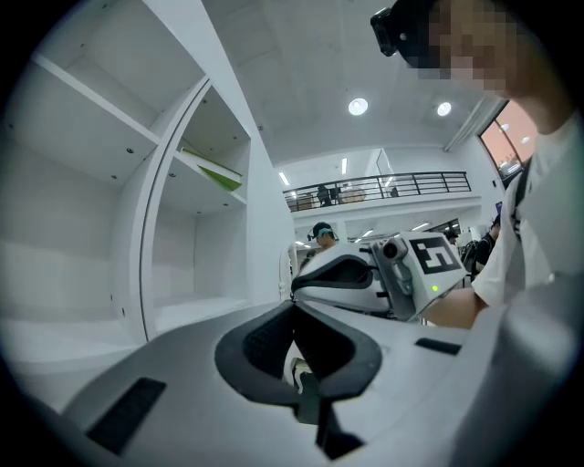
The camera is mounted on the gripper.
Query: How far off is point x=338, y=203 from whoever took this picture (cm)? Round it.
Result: about 437 centimetres
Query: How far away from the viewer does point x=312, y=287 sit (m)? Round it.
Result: about 0.14 metres
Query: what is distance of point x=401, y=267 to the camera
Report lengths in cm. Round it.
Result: about 13 centimetres
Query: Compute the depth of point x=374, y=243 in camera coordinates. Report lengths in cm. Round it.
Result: about 17 centimetres
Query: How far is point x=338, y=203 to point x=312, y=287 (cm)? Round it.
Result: about 461 centimetres
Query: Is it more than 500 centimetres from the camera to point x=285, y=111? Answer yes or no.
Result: no
